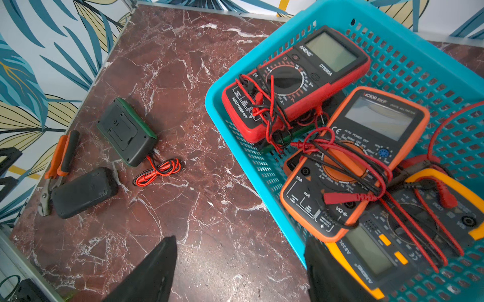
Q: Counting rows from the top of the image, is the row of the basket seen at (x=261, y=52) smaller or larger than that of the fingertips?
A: The row number is smaller for the basket seen at (x=261, y=52).
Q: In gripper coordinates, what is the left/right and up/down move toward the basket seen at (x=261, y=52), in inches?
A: Move 1.3 in right and 3.8 in up.
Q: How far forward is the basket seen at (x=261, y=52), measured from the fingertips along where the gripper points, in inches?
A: Estimated 9.2 in.
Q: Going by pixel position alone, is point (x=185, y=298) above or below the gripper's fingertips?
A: In the camera image, point (x=185, y=298) is below the gripper's fingertips.
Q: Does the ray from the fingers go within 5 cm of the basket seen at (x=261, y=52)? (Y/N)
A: N.
